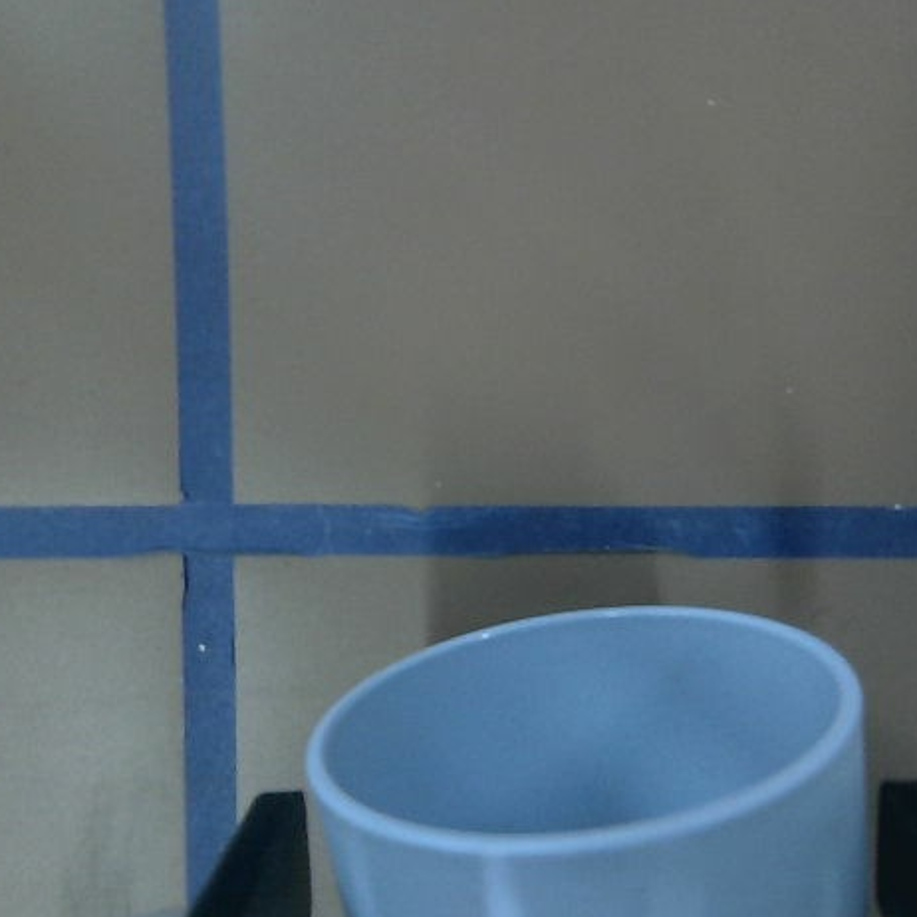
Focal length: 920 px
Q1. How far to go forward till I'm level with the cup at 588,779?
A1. 6 mm

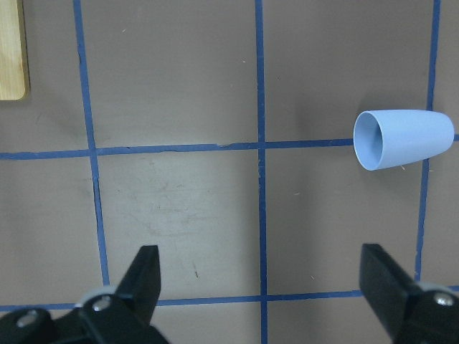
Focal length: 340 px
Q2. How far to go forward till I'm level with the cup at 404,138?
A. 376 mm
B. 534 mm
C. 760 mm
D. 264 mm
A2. D

